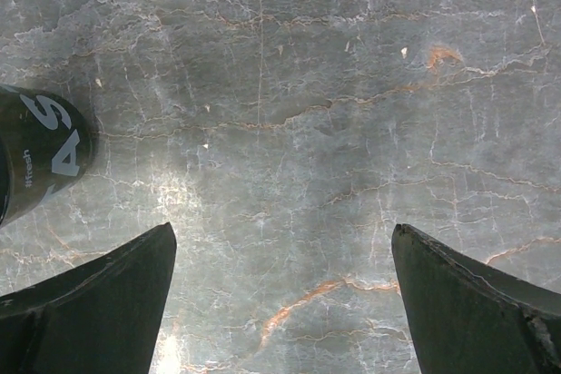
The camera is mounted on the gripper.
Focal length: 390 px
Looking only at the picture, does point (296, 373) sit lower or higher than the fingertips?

In the picture, point (296, 373) appears lower than the fingertips.

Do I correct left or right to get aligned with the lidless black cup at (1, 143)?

I'm going with left.

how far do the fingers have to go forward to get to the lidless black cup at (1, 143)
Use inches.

It's 1.6 in.

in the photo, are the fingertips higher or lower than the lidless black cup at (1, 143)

The fingertips are lower in the photo.

